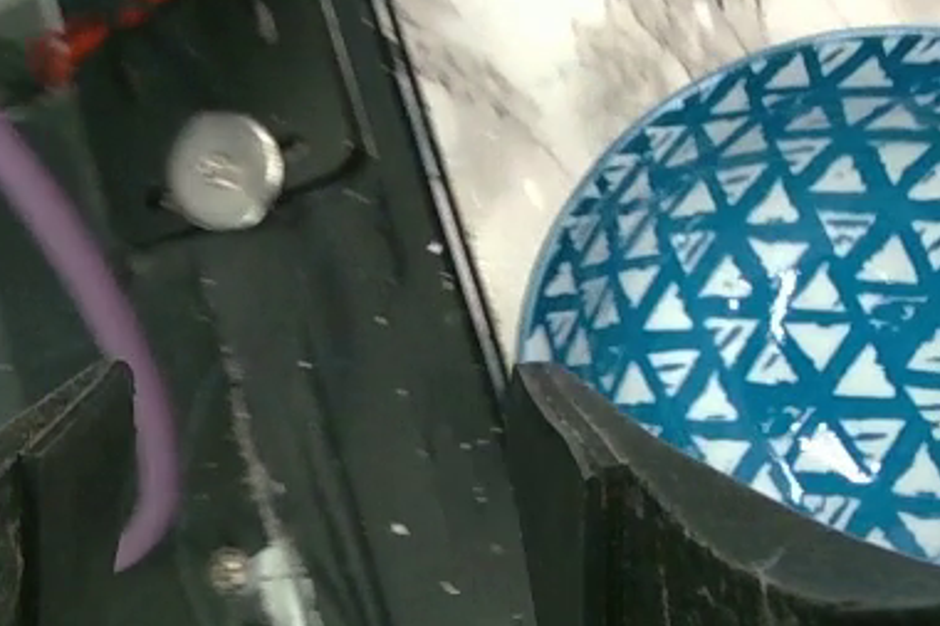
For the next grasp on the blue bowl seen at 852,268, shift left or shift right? right
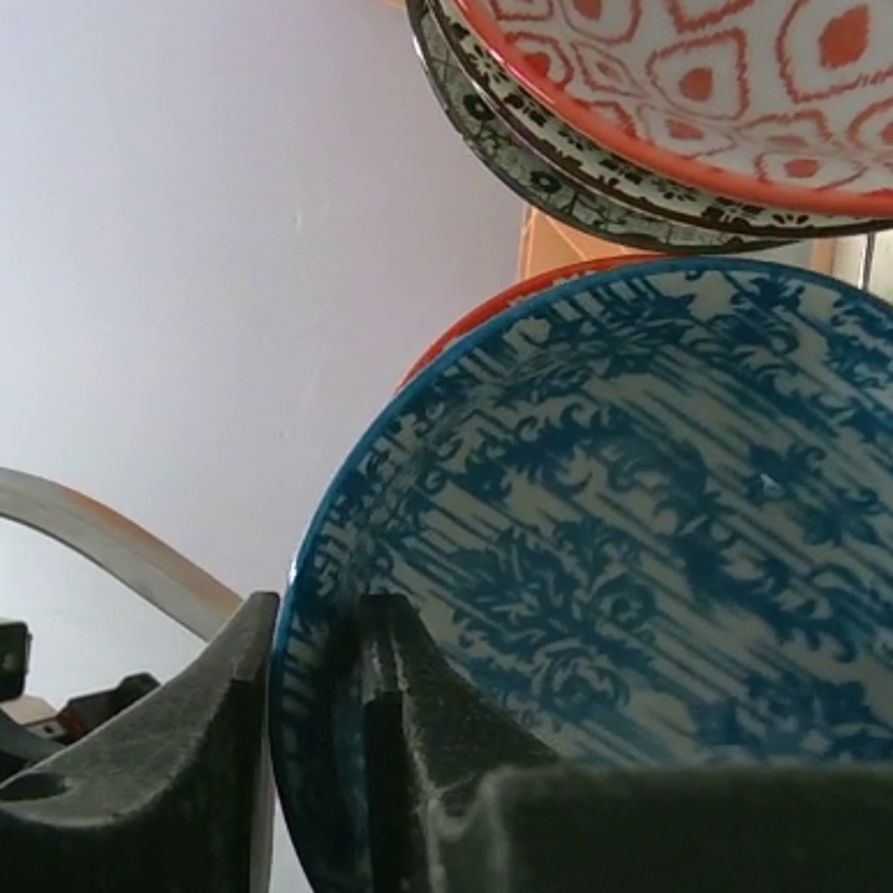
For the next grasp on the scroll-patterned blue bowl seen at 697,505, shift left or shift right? right
